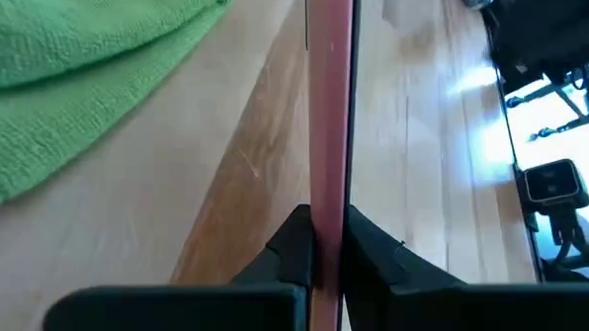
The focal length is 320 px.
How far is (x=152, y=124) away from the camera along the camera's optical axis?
0.150m

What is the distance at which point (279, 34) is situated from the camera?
22.8cm

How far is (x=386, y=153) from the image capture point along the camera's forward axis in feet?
0.798

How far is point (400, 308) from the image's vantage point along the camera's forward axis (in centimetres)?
5.7

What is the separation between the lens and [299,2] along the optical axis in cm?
25.7

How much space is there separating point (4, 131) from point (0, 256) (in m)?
0.041

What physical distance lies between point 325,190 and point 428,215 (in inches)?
7.55

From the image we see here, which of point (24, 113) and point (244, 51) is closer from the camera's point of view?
point (24, 113)

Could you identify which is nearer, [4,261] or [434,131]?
[4,261]

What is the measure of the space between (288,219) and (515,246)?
0.995ft

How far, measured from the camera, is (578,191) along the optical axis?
313 mm

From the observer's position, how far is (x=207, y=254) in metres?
0.141

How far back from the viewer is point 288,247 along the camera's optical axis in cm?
7.4

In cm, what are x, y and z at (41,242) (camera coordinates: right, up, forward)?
(-8.8, -2.7, 11.1)

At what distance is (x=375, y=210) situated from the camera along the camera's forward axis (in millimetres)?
211

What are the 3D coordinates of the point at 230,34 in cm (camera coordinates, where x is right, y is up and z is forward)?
(-4.0, 8.2, 20.1)

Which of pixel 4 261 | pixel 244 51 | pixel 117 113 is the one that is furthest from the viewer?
pixel 244 51

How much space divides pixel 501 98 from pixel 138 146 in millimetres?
478

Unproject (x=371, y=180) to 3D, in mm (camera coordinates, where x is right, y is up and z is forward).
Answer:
(53, -10, 221)

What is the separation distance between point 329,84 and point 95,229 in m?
0.108

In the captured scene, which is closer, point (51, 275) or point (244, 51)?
point (51, 275)

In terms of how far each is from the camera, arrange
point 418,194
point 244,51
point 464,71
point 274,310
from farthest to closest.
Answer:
point 464,71, point 418,194, point 244,51, point 274,310

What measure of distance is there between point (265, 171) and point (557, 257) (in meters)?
0.321
